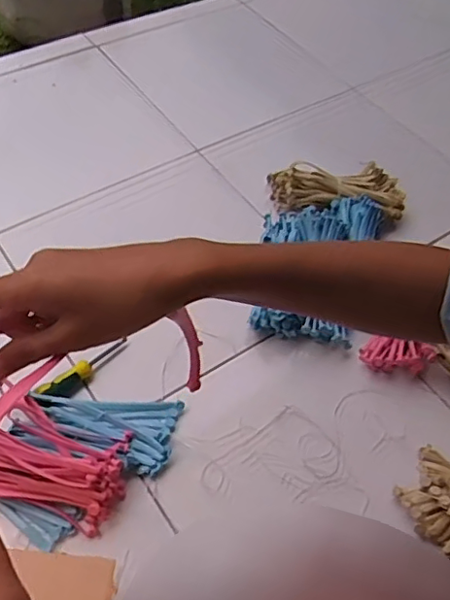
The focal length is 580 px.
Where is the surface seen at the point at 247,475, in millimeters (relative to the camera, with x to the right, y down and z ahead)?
(27, 215, 709)

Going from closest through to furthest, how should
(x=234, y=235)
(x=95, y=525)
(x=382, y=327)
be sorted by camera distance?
(x=382, y=327) < (x=95, y=525) < (x=234, y=235)

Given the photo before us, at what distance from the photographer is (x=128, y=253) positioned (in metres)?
0.307

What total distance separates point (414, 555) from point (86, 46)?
3.557 feet

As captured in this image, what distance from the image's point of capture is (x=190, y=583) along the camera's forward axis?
65.2 centimetres

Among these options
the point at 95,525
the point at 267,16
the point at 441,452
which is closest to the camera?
the point at 95,525

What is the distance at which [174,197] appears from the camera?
0.968 m

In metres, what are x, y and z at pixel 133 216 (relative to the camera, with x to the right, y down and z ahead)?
(-0.154, -0.142, 0.973)

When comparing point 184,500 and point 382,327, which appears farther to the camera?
point 184,500

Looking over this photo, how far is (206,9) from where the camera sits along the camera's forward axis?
127.9 cm

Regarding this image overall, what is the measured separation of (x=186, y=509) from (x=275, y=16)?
3.773 feet

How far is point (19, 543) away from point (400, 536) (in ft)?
1.426

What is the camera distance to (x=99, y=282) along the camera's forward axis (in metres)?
0.295

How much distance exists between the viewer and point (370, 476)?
2.354 feet

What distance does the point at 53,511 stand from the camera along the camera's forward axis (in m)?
0.662

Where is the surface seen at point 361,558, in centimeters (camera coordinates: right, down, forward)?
(15.5, 29.6, 66.5)

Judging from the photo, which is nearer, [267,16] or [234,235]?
[234,235]

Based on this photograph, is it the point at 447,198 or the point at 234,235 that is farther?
the point at 447,198

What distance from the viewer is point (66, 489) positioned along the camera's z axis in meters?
0.647

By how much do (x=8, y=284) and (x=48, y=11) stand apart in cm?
134.9

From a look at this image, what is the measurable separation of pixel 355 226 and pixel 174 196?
30.1cm

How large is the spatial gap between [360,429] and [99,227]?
526 millimetres

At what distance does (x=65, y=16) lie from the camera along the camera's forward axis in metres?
1.415
